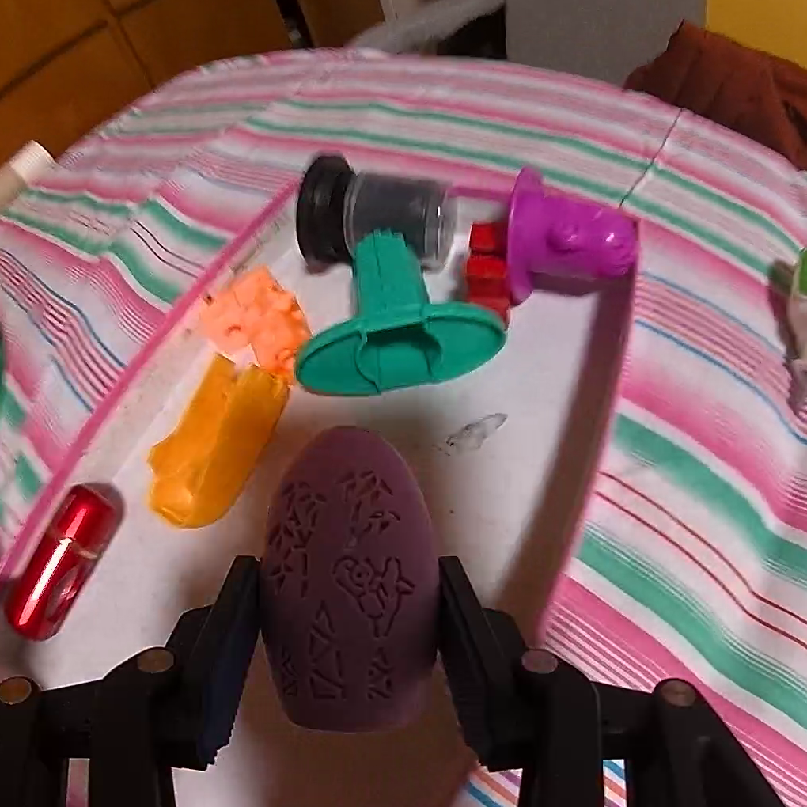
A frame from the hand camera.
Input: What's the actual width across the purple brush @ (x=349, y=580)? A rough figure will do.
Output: 4 centimeters
